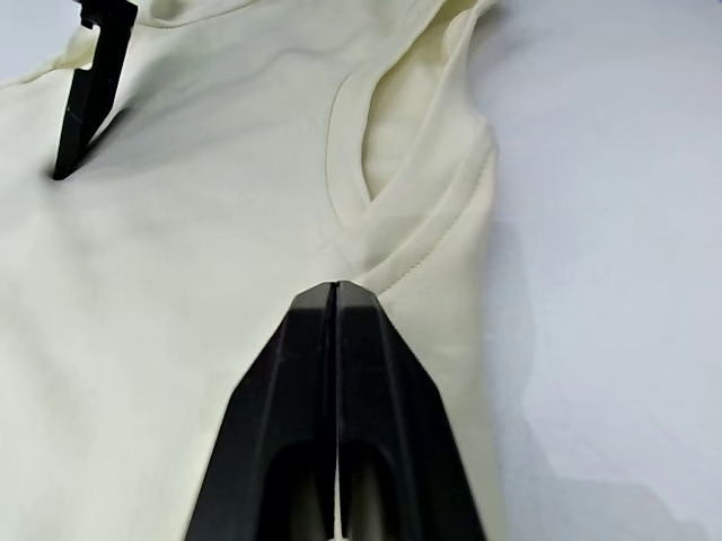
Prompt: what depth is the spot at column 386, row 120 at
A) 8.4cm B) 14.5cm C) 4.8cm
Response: B) 14.5cm

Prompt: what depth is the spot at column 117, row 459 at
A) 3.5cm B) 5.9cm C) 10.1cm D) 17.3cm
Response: C) 10.1cm

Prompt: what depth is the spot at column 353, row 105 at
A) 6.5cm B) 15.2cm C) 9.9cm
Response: B) 15.2cm

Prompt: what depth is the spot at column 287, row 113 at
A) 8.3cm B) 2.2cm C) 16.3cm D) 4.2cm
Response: C) 16.3cm

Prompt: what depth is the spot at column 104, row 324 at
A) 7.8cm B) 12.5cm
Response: B) 12.5cm

